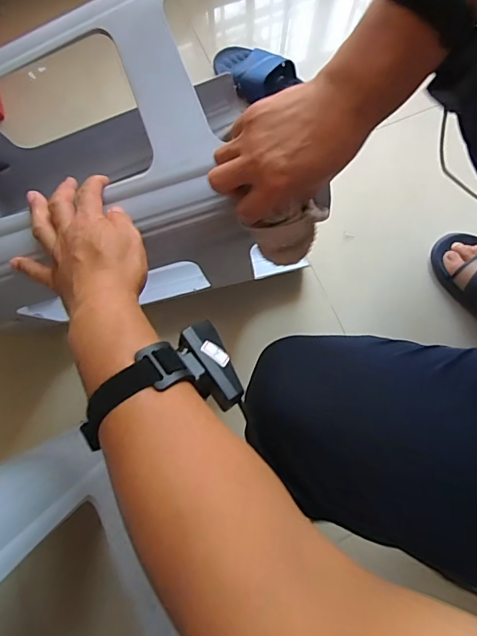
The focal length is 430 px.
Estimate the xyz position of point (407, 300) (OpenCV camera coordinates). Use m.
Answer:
(0.303, -0.038, 0.775)

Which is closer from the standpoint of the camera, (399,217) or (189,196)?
(189,196)

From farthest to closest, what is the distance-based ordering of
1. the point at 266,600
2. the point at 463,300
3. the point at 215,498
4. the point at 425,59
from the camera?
the point at 463,300 > the point at 425,59 > the point at 215,498 > the point at 266,600

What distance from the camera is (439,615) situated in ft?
0.678

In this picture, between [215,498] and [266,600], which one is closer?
[266,600]

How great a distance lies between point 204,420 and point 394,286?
0.583 meters

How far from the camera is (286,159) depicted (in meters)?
0.339

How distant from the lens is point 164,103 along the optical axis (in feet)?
1.511

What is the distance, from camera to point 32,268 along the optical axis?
1.447 feet

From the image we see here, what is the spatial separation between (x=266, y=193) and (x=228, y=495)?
0.760 feet

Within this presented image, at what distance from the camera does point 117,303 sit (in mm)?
348

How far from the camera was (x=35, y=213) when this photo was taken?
1.433 feet

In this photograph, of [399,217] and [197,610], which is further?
[399,217]

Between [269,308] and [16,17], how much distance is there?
87.4 cm

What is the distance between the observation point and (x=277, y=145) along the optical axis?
340 millimetres

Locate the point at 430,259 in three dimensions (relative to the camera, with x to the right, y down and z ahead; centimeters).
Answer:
(34.7, -11.1, 76.9)

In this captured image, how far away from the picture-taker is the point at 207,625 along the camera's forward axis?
22.6cm

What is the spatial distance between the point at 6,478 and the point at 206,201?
1.156 ft

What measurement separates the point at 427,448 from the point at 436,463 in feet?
0.043

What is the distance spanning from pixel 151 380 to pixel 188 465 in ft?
0.207

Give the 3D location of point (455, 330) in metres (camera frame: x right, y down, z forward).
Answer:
(0.377, 0.014, 0.760)

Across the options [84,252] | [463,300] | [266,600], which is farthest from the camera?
[463,300]

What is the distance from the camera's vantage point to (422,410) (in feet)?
1.357
